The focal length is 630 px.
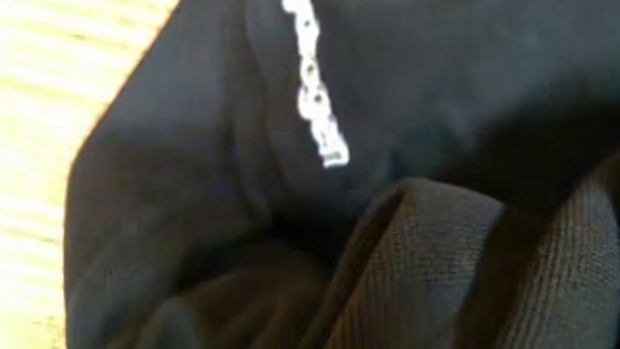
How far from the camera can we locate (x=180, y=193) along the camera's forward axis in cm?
20.8

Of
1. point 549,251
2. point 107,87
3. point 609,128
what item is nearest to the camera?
point 549,251

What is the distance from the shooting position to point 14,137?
0.23 m

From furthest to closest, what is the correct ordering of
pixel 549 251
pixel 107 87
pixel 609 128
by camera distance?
pixel 107 87 > pixel 609 128 > pixel 549 251

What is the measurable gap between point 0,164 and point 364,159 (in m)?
0.13

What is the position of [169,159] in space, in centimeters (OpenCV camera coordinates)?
(-4.7, -0.5, 21.2)

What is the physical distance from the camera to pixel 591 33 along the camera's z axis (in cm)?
20.1

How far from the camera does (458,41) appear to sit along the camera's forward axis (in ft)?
0.67

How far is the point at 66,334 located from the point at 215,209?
6.8 centimetres

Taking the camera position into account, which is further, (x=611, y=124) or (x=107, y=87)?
(x=107, y=87)

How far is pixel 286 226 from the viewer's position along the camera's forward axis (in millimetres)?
200

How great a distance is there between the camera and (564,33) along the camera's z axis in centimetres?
20.2

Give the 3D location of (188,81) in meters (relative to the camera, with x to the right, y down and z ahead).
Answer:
(-0.041, -0.031, 0.214)

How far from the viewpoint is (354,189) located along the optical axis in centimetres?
20.1

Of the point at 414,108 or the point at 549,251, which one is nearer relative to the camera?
the point at 549,251

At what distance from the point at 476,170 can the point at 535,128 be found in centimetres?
2.3

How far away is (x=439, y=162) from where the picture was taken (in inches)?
7.95

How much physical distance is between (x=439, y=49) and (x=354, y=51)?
1.06 inches

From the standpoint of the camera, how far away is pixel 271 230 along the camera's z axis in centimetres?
20.0

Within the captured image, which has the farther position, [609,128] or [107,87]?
[107,87]

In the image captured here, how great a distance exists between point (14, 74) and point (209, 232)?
3.77 inches

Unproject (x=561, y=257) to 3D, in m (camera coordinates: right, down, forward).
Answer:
(0.041, 0.014, 0.101)
